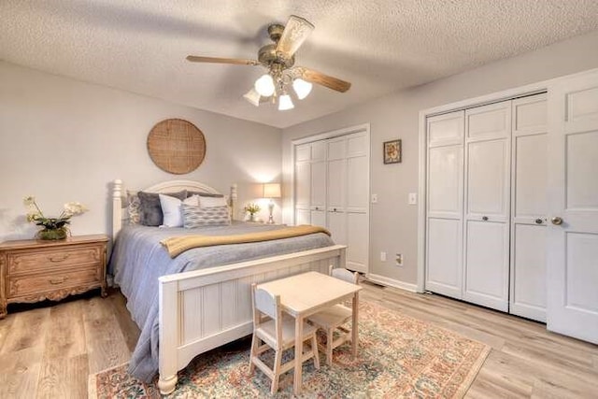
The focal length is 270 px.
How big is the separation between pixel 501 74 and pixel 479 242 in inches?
61.3

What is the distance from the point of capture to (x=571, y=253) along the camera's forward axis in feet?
6.85

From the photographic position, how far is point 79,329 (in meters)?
2.17

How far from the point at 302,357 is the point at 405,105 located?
2.81 meters

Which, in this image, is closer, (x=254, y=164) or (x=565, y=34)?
(x=565, y=34)

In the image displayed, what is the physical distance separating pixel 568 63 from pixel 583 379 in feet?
7.33

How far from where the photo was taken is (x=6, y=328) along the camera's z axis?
2.17 metres

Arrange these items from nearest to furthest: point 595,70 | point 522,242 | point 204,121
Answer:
point 595,70 → point 522,242 → point 204,121

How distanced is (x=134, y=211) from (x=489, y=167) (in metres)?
3.79

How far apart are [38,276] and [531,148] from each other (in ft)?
14.8

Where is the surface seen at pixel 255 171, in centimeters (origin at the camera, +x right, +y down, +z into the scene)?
(-71, -46, 448)

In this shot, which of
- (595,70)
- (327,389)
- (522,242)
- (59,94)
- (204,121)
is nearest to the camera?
(327,389)

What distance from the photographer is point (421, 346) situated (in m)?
1.96

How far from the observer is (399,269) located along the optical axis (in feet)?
10.5

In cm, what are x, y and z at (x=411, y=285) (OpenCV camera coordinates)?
(127, 97, 307)

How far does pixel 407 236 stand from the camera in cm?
311

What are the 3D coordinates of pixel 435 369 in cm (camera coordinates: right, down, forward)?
(85, 106, 170)

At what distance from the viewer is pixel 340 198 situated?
391 cm

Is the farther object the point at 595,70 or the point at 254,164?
the point at 254,164

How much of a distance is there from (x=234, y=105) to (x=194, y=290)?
2.73 metres

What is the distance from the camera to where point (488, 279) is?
8.48 ft

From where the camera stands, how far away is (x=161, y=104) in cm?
349

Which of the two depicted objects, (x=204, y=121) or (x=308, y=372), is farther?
(x=204, y=121)
